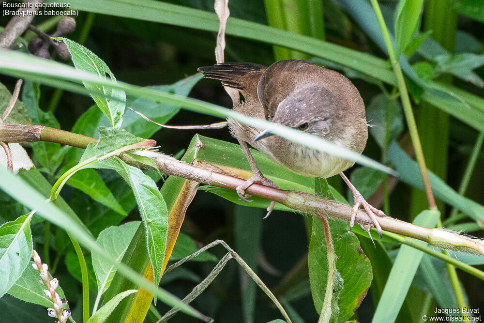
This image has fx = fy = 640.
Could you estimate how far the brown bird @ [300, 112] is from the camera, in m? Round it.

0.22 metres

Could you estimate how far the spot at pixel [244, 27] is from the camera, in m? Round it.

0.26 metres

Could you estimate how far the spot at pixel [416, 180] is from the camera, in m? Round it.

0.25 metres

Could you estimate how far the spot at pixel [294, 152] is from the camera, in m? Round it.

0.22 metres

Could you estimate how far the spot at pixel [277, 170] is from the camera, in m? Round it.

0.23 metres

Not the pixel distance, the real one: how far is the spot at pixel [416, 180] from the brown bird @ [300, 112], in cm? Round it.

6 centimetres

